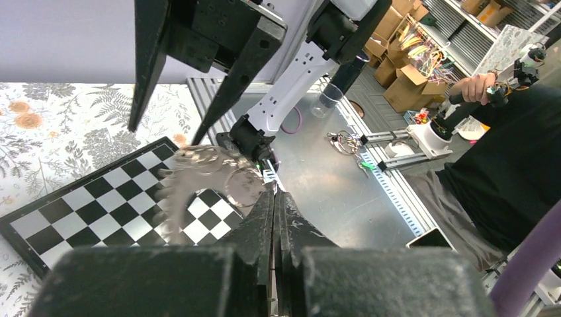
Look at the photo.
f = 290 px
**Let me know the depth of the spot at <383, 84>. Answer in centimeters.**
Somewhere near 325.4 cm.

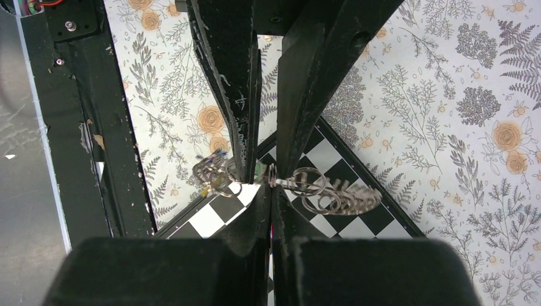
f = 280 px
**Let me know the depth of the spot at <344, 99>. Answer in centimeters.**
Somewhere near 39.9 cm.

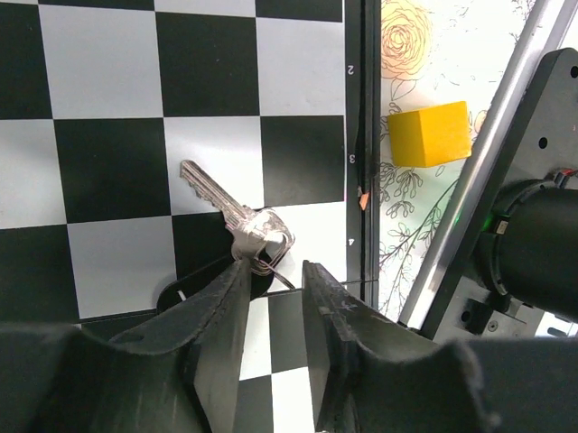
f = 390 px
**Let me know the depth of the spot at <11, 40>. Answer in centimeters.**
Somewhere near 11.9 cm.

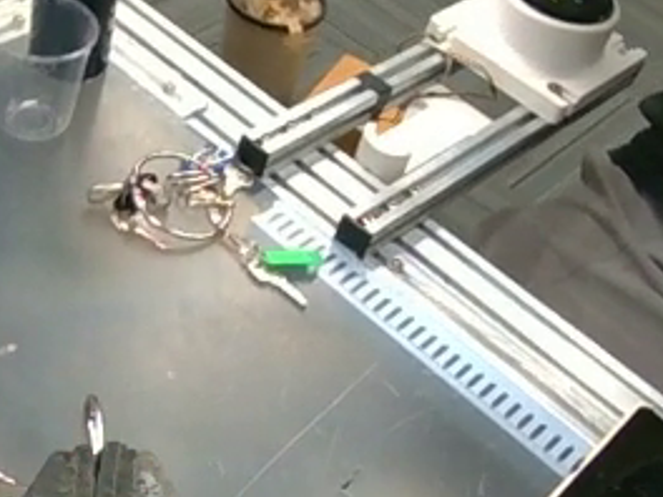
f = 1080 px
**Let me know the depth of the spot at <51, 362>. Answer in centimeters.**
Somewhere near 71.0 cm.

